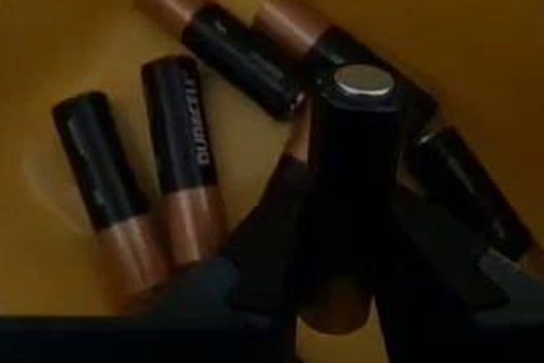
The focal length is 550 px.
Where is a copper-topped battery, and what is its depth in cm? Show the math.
Location: (245, 59)
Opposite edges: (206, 61), (239, 20)
Size in pixels = sqrt((239 - 206)^2 + (61 - 20)^2) = 53 px
Actual size ≈ 1.3 cm
Distance = focal length * actual size / size in pixels = 550 * 1.3 / 53 = 13.5 cm
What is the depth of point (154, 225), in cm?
12.6
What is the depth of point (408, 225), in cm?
8.2
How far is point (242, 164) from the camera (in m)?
0.138
